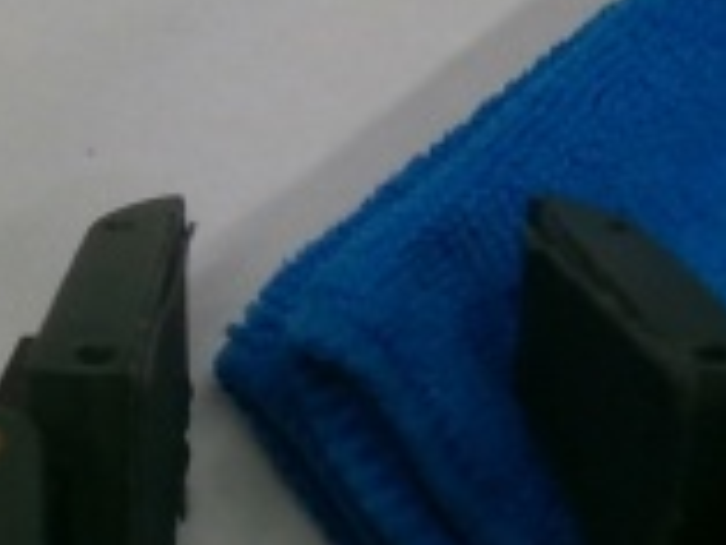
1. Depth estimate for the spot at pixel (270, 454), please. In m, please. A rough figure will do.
I'd say 0.11 m.
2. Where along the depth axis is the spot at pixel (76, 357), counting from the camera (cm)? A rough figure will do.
Approximately 7 cm.
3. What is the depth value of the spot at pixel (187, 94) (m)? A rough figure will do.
Maybe 0.13 m.
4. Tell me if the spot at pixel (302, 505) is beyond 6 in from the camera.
nope
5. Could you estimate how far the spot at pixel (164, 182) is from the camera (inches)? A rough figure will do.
I'd estimate 5 in.
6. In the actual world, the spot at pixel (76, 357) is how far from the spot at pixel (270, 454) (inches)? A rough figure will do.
Approximately 2 in.
